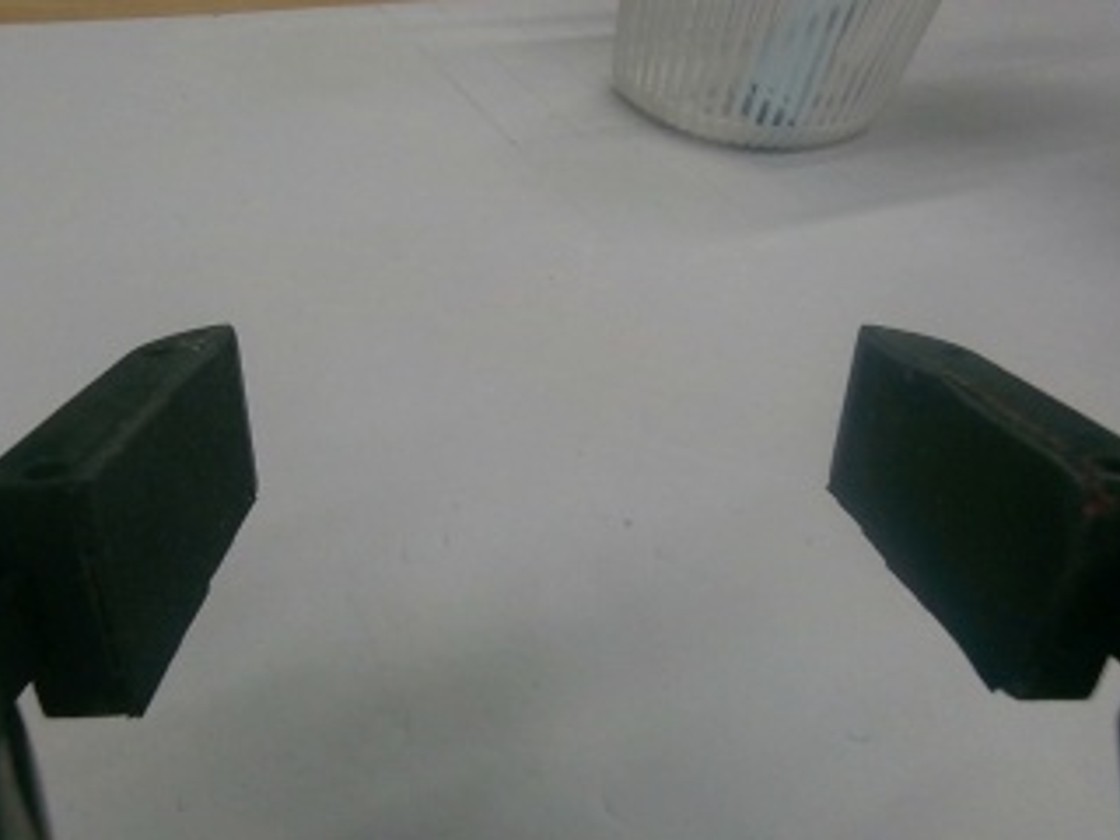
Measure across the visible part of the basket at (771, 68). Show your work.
Actual size ≈ 12.1 cm
Edge pixels: (614, 75), (904, 75)
Apparent size = 904 - 614 = 290 px
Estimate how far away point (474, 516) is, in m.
0.17
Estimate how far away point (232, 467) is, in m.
0.10
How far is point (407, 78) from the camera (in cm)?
32.5
